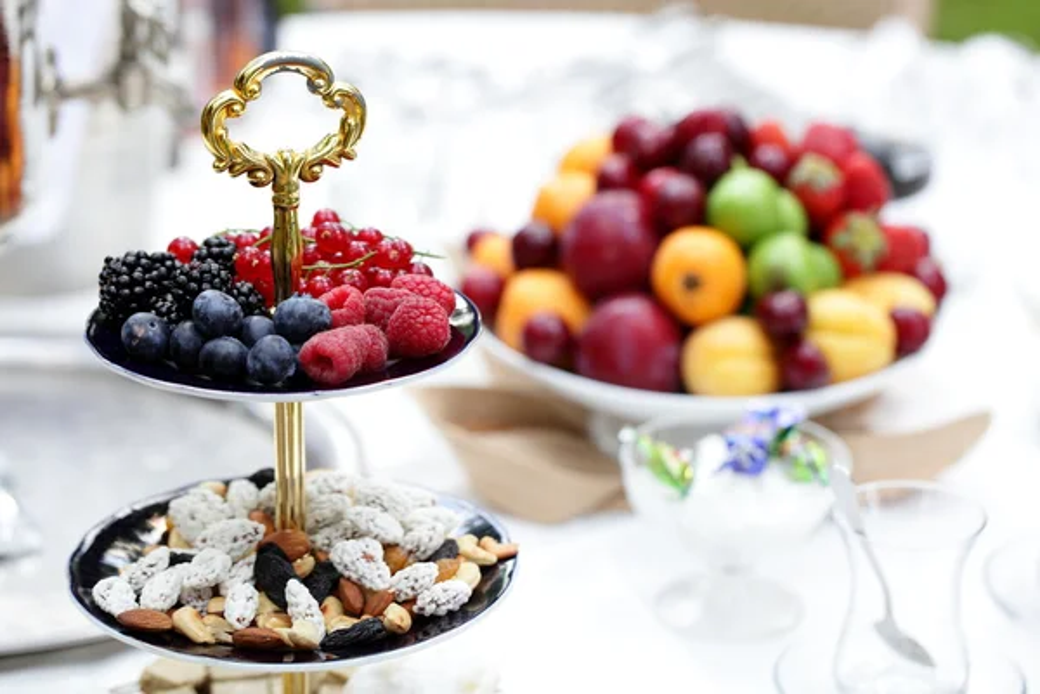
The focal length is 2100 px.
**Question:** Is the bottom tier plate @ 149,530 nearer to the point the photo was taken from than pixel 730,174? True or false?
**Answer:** true

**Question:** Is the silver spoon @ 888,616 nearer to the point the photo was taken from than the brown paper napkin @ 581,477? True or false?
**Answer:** true

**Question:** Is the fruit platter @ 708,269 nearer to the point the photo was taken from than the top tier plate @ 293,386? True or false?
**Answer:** false

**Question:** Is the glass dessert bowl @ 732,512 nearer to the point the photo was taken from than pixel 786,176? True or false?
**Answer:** true

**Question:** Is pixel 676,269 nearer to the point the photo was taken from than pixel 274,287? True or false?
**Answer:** false

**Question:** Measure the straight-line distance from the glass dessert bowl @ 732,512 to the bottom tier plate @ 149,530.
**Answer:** About 28.3 cm.

